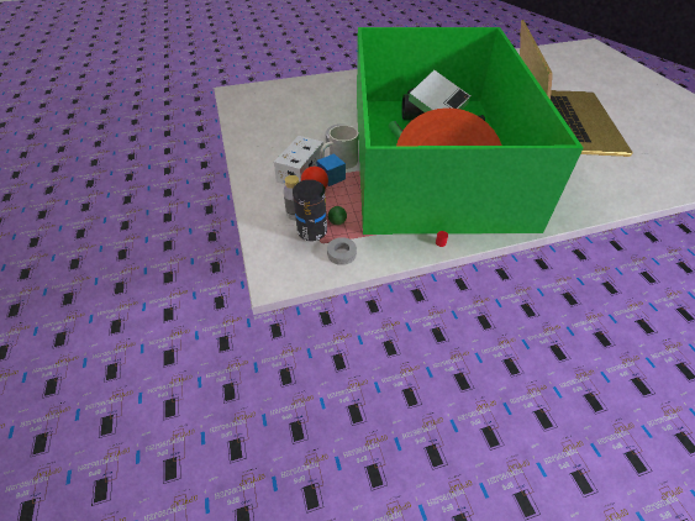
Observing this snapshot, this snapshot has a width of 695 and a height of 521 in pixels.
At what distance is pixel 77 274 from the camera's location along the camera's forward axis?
174.0 centimetres

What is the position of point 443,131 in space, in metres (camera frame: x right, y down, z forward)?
(0.230, -0.307, 0.990)

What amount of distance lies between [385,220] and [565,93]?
890 mm

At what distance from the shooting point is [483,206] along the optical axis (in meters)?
0.870

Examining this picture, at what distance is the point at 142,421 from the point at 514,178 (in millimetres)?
1285

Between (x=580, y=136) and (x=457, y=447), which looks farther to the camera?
(x=457, y=447)

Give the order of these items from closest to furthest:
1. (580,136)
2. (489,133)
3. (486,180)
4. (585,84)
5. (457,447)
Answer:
(486,180), (489,133), (580,136), (457,447), (585,84)

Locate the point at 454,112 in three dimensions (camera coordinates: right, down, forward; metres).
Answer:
(0.256, -0.350, 0.986)

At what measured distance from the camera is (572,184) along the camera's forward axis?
41.24 inches

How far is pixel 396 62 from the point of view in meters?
1.226

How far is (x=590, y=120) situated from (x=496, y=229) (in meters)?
0.608

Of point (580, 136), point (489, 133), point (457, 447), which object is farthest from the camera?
point (457, 447)

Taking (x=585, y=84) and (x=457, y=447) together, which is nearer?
(x=457, y=447)

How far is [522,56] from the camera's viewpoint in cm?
124.3

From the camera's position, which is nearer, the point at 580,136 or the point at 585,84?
the point at 580,136

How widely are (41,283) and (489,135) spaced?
1.768m

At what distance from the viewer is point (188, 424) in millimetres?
1337

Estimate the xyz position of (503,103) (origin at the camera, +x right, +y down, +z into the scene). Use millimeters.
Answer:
(424, -427, 1127)

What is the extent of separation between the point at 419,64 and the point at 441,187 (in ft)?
1.942

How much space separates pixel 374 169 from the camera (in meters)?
0.799

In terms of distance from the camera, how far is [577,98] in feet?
4.325

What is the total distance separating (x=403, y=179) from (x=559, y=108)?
77.6cm

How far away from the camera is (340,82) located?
4.656ft
